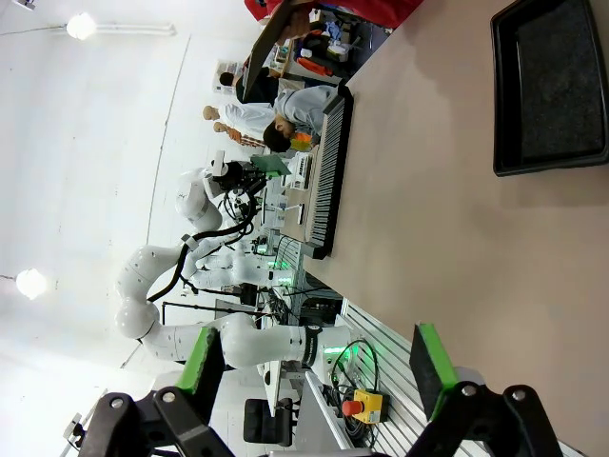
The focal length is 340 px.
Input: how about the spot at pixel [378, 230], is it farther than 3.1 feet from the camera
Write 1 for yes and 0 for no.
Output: 0
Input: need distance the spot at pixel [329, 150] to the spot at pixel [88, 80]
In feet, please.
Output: 17.4 feet
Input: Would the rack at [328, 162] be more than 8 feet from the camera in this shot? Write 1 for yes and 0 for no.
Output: 0
